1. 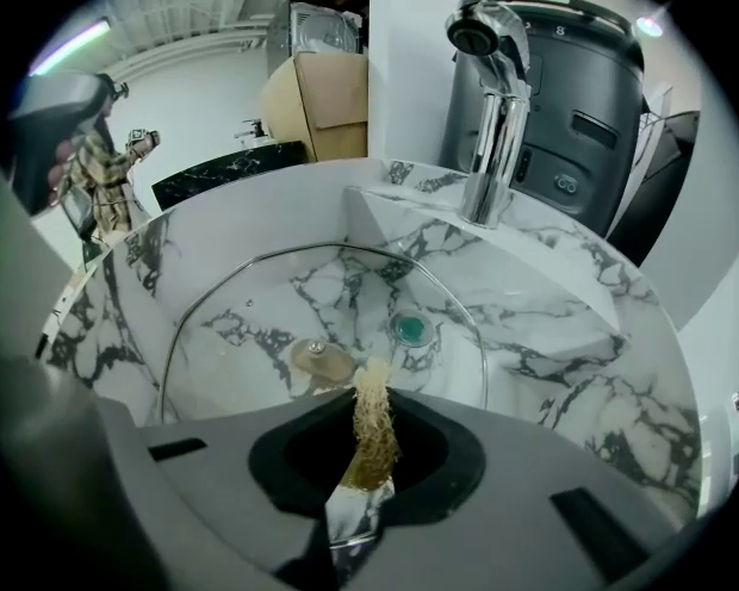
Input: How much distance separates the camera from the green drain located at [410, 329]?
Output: roughly 9.0in
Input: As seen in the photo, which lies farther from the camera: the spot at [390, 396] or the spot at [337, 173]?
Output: the spot at [337, 173]
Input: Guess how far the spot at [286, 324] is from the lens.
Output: roughly 8.8in
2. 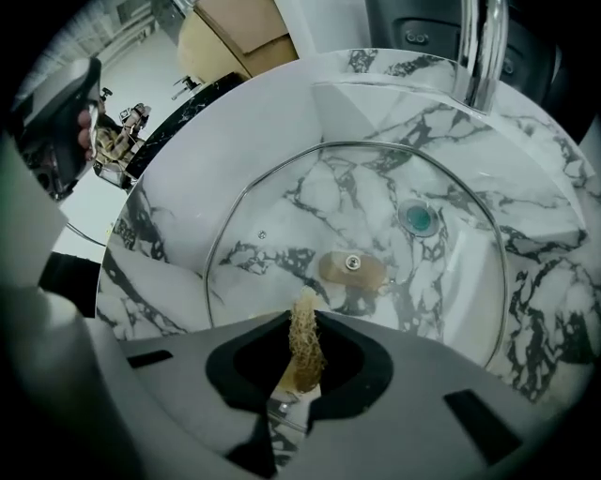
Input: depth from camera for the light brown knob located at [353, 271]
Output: roughly 5.0in
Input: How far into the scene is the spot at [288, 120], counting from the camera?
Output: roughly 6.3in
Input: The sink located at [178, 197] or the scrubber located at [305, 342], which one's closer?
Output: the scrubber
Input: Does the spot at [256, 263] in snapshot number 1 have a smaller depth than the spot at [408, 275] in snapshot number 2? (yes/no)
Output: no
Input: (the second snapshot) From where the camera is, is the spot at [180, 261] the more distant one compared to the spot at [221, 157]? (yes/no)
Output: yes
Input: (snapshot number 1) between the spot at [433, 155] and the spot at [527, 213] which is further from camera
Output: the spot at [433, 155]
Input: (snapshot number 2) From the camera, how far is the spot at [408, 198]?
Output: roughly 6.7in
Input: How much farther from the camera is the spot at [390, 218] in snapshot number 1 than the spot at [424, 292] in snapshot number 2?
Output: 3.9in
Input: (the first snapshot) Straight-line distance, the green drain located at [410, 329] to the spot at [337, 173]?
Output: roughly 9.8in
